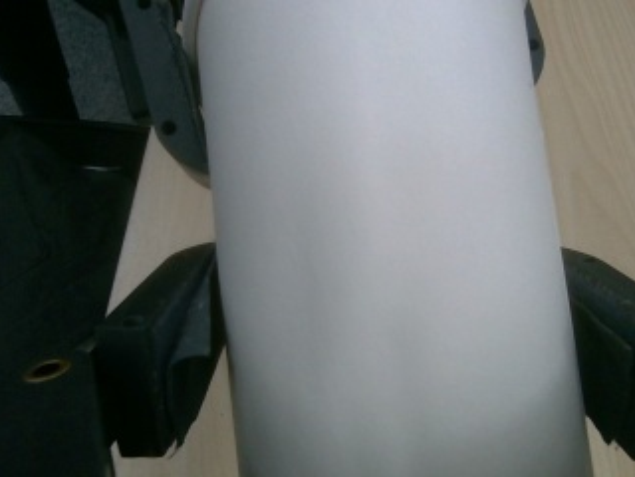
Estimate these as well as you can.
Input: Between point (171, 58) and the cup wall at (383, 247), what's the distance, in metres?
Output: Around 0.066 m, point to point.
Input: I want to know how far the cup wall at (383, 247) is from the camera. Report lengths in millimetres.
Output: It's about 57 mm away.
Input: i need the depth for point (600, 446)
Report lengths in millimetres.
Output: That's 188 mm.
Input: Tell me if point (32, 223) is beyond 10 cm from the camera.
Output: yes
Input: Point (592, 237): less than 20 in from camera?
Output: yes
